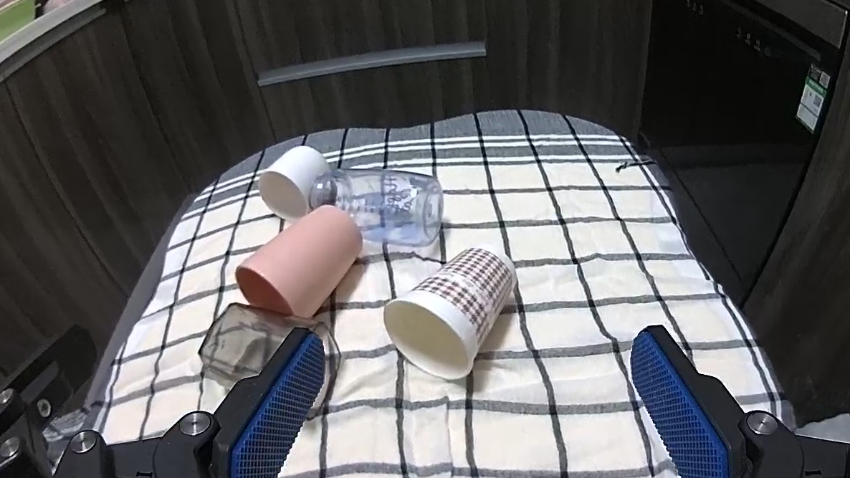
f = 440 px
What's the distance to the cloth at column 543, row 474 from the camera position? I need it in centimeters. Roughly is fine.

about 25 centimeters

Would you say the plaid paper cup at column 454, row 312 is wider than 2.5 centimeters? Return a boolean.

true

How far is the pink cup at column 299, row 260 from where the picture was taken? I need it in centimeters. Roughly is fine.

about 33 centimeters

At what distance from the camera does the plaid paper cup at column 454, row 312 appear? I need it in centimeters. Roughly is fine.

about 28 centimeters

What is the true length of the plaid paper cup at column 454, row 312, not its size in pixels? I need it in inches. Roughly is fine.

about 4 inches

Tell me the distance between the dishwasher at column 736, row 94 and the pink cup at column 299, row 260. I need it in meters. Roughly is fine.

about 0.71 meters

